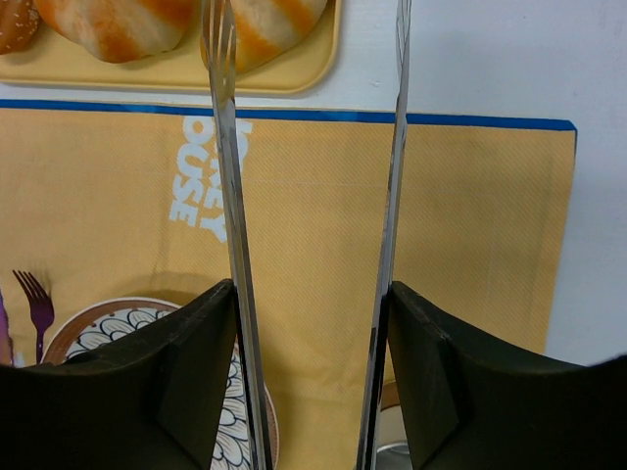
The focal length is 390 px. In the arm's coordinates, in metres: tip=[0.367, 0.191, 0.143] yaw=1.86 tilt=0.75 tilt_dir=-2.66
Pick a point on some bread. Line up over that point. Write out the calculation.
Bread: pixel (119, 31)
Spot straight below the gripper: (345, 239)
Gap right in the picture: about -0.144 m
Gap up in the picture: about 0.142 m
Picture right, in the arm's axes = (cos(yaw), sin(yaw)) = (cos(1.86), sin(1.86)) = (-0.285, 0.958)
Picture up, in the arm's axes = (-sin(yaw), cos(yaw)) = (-0.958, -0.285)
Move = gap right * picture right + gap up * picture up = -0.144 * (-0.285, 0.958) + 0.142 * (-0.958, -0.285) = (-0.095, -0.178) m
New position = tip + move = (0.367, 0.191) + (-0.095, -0.178) = (0.272, 0.013) m
Distance to move = sqrt((-0.095)^2 + (-0.178)^2) = 0.202 m
Lined up to begin with (within 0.02 m)? 0.202 >= 0.02, so no
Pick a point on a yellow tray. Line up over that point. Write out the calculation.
Yellow tray: pixel (53, 63)
Spot straight below the gripper: (345, 239)
Gap right in the picture: about -0.233 m
Gap up in the picture: about 0.139 m
Picture right, in the arm's axes = (cos(yaw), sin(yaw)) = (cos(1.86), sin(1.86)) = (-0.285, 0.958)
Picture up, in the arm's axes = (-sin(yaw), cos(yaw)) = (-0.958, -0.285)
Move = gap right * picture right + gap up * picture up = -0.233 * (-0.285, 0.958) + 0.139 * (-0.958, -0.285) = (-0.067, -0.263) m
New position = tip + move = (0.367, 0.191) + (-0.067, -0.263) = (0.300, -0.072) m
Distance to move = sqrt((-0.067)^2 + (-0.263)^2) = 0.271 m
Lined up to begin with (within 0.02 m)? 0.271 >= 0.02, so no
